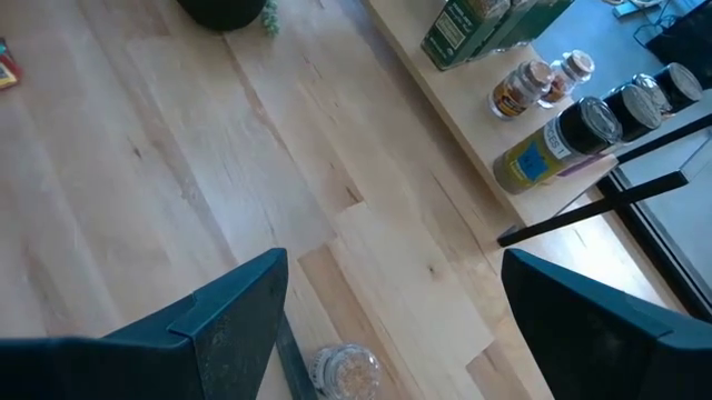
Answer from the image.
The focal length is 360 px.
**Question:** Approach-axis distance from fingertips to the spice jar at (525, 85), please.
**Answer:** approx. 283 millimetres

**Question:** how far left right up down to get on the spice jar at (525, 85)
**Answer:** right 153 millimetres; up 38 millimetres

